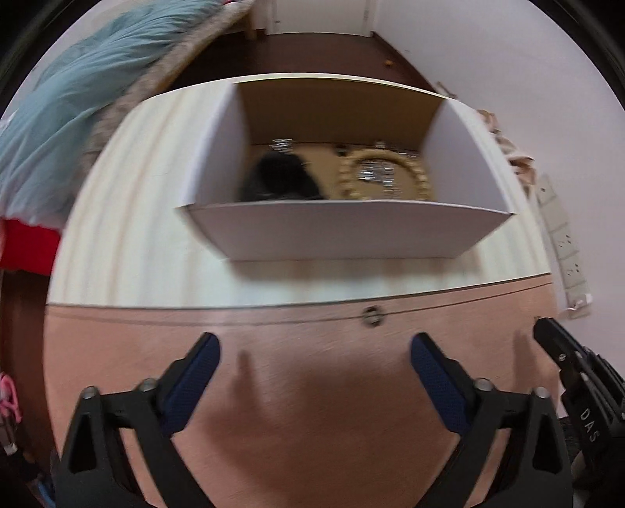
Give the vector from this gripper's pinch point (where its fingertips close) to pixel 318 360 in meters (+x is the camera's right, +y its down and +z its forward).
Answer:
(0.003, 0.024, 0.010)

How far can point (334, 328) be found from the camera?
148 mm

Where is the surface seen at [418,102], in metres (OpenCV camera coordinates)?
(0.086, -0.134, 0.151)

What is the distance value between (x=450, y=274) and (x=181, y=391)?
0.184 m

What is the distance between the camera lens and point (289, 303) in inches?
5.99

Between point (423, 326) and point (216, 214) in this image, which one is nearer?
point (216, 214)

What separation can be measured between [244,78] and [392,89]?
227mm

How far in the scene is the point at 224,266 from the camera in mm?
158

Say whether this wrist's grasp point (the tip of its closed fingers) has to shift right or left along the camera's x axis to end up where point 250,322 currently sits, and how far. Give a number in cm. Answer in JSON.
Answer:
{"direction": "left", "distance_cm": 4.1}

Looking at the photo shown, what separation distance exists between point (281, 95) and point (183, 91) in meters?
0.231

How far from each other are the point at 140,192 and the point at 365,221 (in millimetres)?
210

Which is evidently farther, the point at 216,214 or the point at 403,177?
the point at 403,177

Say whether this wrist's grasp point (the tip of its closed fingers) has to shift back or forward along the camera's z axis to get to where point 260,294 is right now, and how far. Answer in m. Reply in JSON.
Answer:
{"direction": "forward", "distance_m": 0.023}

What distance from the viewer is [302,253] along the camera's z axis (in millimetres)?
151

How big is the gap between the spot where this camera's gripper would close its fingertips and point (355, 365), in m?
0.040

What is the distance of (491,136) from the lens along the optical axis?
24.0 centimetres

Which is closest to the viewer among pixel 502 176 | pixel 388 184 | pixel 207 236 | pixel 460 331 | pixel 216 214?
pixel 216 214

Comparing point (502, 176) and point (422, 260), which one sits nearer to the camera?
point (422, 260)

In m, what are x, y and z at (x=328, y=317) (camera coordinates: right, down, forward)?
(0.009, 0.033, 0.150)

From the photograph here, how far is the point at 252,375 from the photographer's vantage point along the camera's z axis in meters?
0.135

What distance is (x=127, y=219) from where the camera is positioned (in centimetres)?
16.9

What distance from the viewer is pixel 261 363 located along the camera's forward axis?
0.138 m

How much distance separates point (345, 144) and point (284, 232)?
0.129 meters

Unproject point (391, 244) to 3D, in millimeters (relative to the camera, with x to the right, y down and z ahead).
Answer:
(47, -13, 141)

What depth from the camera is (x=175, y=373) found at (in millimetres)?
73

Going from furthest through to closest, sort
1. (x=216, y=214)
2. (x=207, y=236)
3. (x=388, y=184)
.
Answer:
1. (x=388, y=184)
2. (x=207, y=236)
3. (x=216, y=214)

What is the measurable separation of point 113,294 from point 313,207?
178 millimetres
